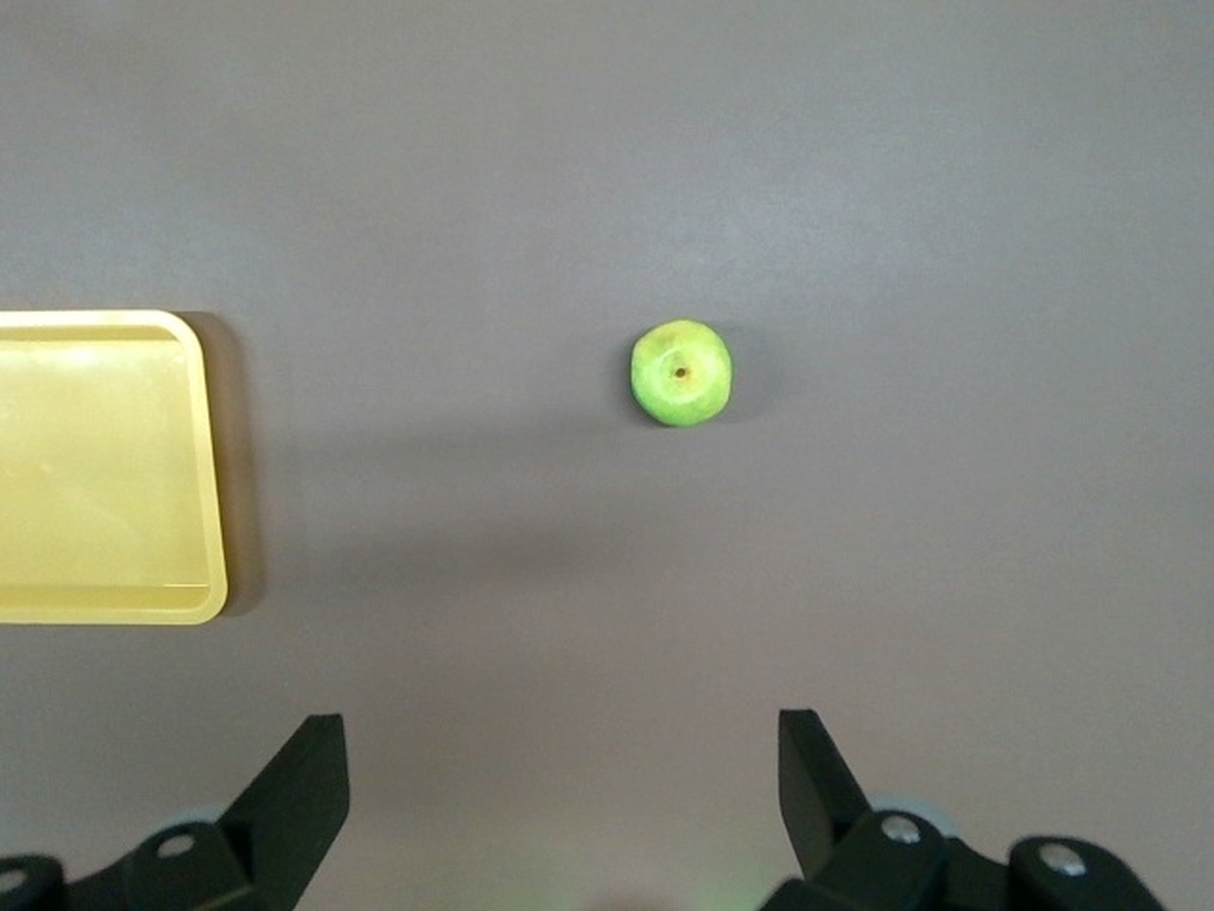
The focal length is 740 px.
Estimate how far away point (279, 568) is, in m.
0.641
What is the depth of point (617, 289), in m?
0.580
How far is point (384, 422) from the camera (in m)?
0.611
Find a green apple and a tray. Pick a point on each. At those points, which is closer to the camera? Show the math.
Green apple: at (680, 359), depth ≈ 52.3 cm
Tray: at (110, 539), depth ≈ 63.6 cm
Comparison: 52.3 < 63.6
Closer: green apple
